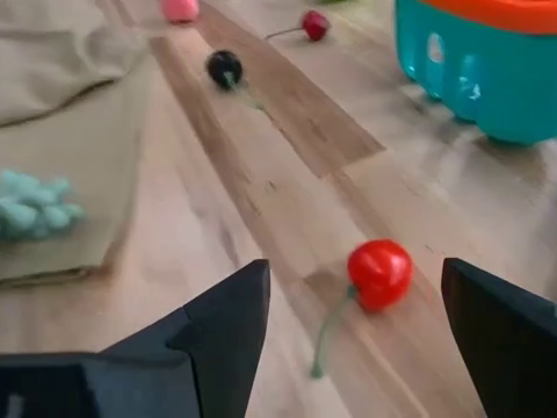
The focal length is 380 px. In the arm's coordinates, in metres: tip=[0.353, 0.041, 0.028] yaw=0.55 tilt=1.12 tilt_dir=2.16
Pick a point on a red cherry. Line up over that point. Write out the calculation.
Red cherry: pixel (380, 273)
Going straight down, the gripper lands at: (361, 334)
Gap right in the image: about 0.007 m
Gap up in the image: about 0.013 m
Image right, in the arm's axes = (cos(yaw), sin(yaw)) = (cos(0.55), sin(0.55)) = (0.853, 0.523)
Image up, in the arm's axes = (-sin(yaw), cos(yaw)) = (-0.523, 0.853)
Move = gap right * image right + gap up * image up = 0.007 * (0.853, 0.523) + 0.013 * (-0.523, 0.853) = (-0.001, 0.015) m
Target = tip + move = (0.353, 0.041) + (-0.001, 0.015) = (0.352, 0.056) m
Distance to move = sqrt((-0.001)^2 + 0.015^2) = 0.015 m
Already lined up (within 0.02 m)? 0.015 < 0.02, so yes
